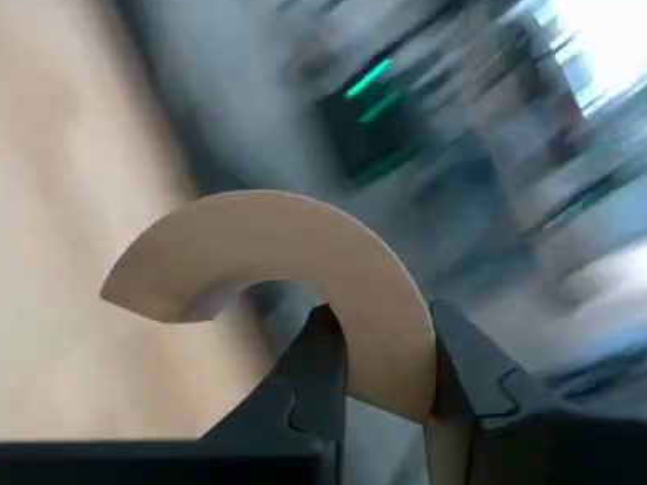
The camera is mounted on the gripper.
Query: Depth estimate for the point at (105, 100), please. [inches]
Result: Approximately 14.7 inches.
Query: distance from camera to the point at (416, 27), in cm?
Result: Approximately 206.7 centimetres.
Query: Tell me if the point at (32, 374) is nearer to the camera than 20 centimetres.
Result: No.
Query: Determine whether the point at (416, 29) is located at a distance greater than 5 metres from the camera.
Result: No.
